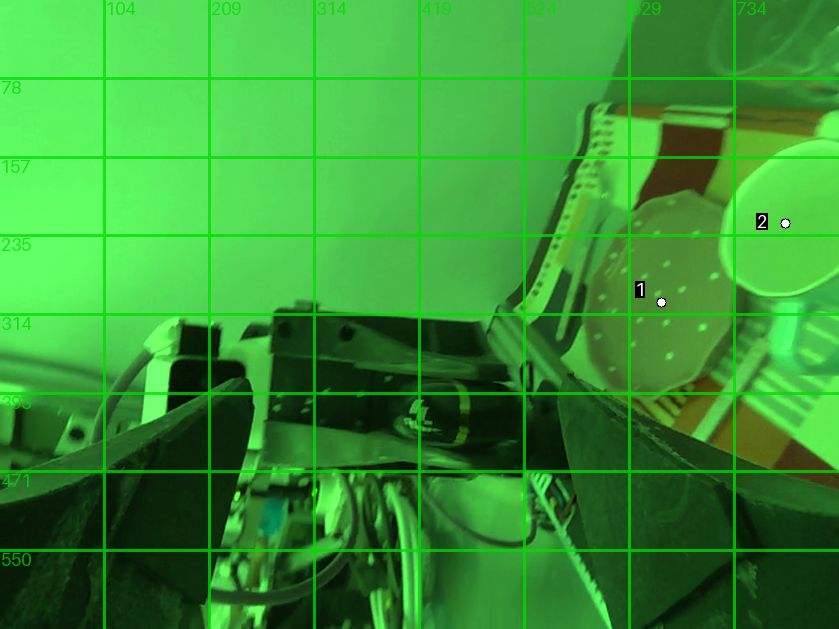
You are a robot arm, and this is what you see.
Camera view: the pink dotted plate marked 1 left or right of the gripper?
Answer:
right
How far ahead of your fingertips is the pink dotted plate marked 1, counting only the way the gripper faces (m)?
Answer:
0.239
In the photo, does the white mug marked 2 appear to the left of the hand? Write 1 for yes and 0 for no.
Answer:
0
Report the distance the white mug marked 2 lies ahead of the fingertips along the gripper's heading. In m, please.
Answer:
0.145
